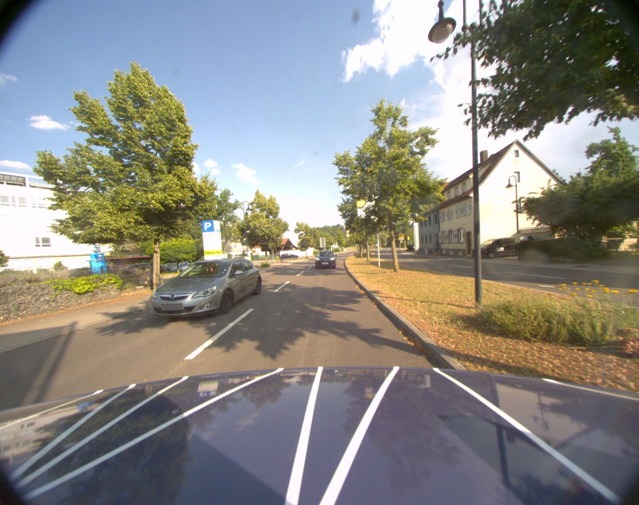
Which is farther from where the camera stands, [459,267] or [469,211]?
[469,211]

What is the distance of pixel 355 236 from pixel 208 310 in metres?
28.8

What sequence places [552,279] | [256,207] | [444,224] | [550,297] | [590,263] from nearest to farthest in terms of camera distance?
[550,297]
[552,279]
[590,263]
[256,207]
[444,224]

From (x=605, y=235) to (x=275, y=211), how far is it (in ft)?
89.6

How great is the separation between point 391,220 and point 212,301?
1033 cm

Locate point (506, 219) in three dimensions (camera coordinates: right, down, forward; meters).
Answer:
(19.66, -3.76, 23.76)

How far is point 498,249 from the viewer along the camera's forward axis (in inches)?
863

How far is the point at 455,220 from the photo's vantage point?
93.8ft

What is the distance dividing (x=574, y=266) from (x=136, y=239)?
76.6 feet

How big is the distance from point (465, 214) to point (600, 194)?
12.2 metres

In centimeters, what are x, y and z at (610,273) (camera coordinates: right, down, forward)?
(1398, 90, 1082)

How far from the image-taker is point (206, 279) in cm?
751

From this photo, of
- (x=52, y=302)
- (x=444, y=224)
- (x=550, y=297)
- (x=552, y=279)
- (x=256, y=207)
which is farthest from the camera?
(x=444, y=224)

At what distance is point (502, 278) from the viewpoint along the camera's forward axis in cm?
1074

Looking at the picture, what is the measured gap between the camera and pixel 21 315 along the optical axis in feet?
19.4

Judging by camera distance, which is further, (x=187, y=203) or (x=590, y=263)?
(x=590, y=263)

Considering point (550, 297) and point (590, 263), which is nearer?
point (550, 297)

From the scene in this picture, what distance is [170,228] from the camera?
1014cm

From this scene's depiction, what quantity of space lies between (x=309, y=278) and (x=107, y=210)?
962 centimetres

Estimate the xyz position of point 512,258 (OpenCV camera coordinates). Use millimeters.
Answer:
(17924, 341, 21009)

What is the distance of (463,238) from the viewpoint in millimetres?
26643

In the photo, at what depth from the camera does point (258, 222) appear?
2129cm

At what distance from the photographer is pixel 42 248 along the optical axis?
40888mm
